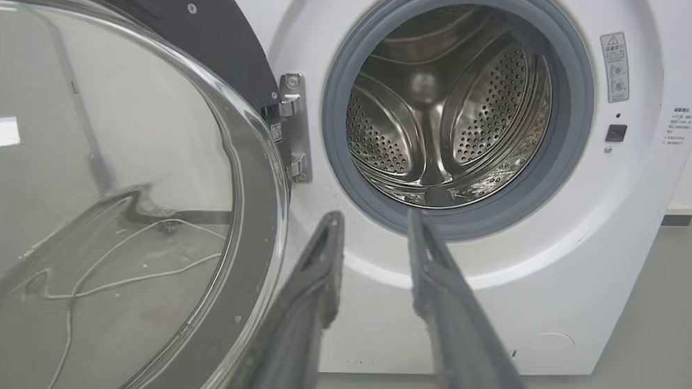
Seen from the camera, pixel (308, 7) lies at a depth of 39.6 centimetres.
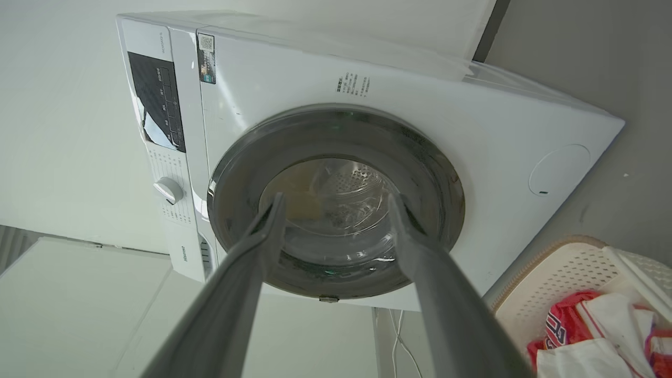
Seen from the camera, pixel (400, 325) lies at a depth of 128.1 centimetres.
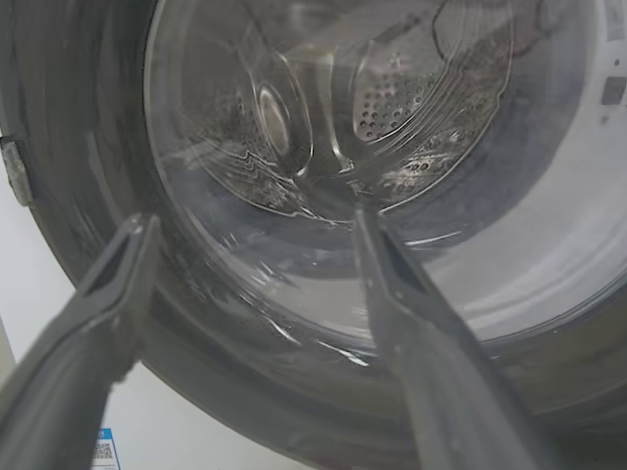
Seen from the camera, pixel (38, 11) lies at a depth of 27.5 centimetres.
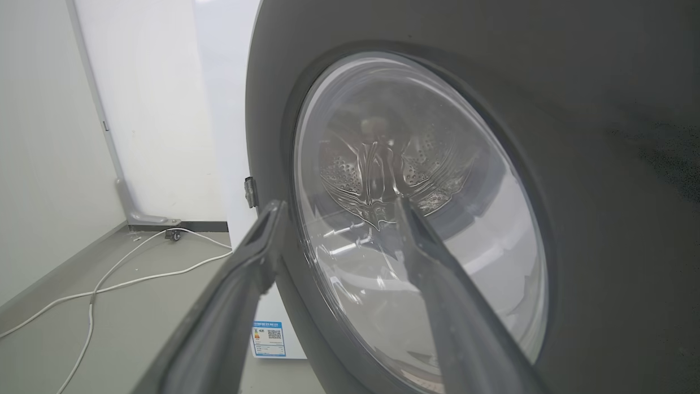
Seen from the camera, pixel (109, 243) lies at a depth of 107.6 centimetres.
